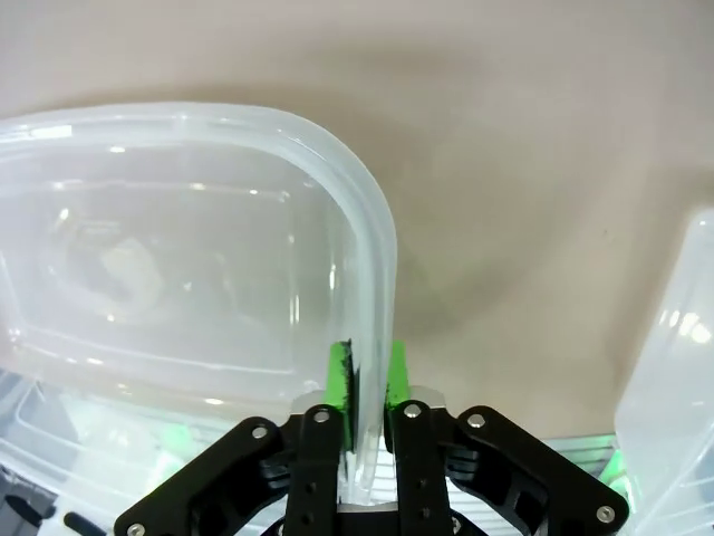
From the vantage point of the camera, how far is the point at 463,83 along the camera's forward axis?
15.7 cm

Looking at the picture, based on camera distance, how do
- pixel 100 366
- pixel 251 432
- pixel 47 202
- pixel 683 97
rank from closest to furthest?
pixel 251 432 < pixel 683 97 < pixel 47 202 < pixel 100 366

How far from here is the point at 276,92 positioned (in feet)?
0.54

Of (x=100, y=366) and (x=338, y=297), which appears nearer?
(x=338, y=297)

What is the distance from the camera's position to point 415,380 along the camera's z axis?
0.766 ft

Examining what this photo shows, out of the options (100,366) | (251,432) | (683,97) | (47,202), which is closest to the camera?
(251,432)

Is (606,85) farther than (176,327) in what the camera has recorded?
No

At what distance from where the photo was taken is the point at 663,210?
17.1 cm

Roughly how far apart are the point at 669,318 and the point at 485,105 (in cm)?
17.8

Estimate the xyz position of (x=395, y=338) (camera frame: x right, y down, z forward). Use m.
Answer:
(0.021, 0.034, 0.219)

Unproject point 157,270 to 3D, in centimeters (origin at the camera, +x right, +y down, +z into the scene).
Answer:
(-10.8, -0.3, 20.1)

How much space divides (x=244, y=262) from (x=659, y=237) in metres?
0.22

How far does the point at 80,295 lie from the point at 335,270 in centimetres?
16.5

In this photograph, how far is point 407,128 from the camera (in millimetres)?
169

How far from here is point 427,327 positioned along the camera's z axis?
0.22m

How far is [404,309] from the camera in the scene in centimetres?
21.1

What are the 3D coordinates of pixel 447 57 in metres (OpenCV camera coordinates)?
(0.038, -0.093, 0.152)

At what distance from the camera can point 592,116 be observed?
0.512 ft

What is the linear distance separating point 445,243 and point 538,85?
87 millimetres

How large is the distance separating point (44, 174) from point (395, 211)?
0.20 meters

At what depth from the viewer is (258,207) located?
0.18m

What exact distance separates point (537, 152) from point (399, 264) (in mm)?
86

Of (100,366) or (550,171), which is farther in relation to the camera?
(100,366)
